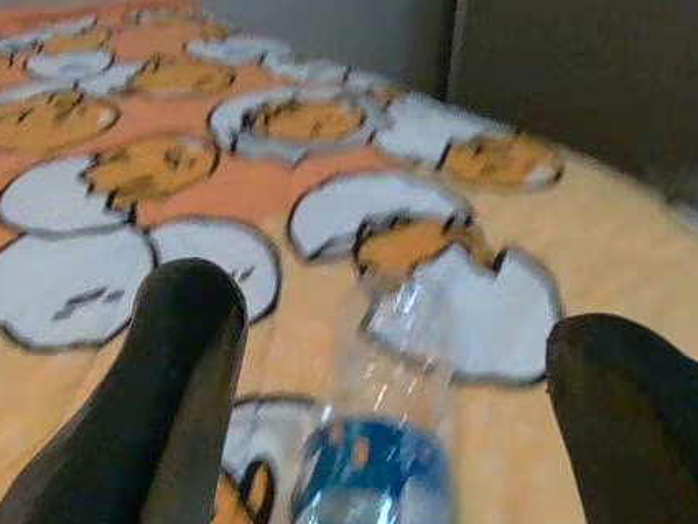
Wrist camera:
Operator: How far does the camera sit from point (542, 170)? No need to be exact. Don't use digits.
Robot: fifty-seven centimetres
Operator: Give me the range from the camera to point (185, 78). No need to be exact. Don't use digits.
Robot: seventy-nine centimetres
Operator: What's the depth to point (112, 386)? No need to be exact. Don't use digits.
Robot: seven centimetres
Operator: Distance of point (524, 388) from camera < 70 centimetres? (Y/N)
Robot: Y
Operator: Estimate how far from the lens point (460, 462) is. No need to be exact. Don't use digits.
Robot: thirty centimetres
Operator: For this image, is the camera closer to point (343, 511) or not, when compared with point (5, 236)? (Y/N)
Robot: Y
